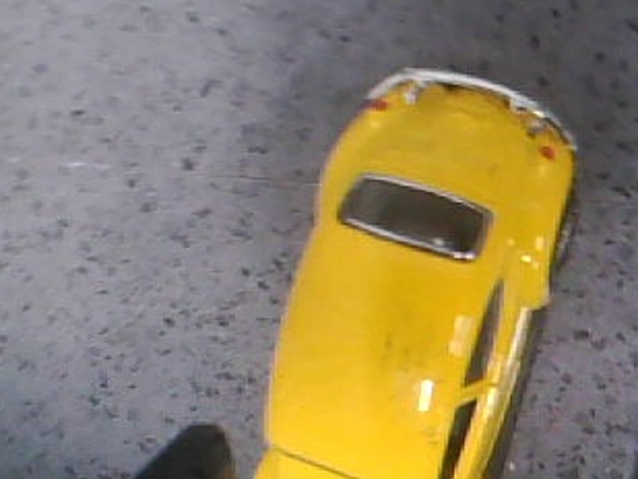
Which is farther out, the point at (77, 126) or the point at (418, 228)?

The point at (77, 126) sits farther back.

ok so the point at (469, 89) and the point at (182, 9), which one is further away from the camera in this shot

I think the point at (182, 9).

depth check: the point at (347, 104) beyond the point at (521, 178)?

Yes.

Compute the depth of the point at (515, 166) in camera coordinates. (Unit: meters)

0.177m.

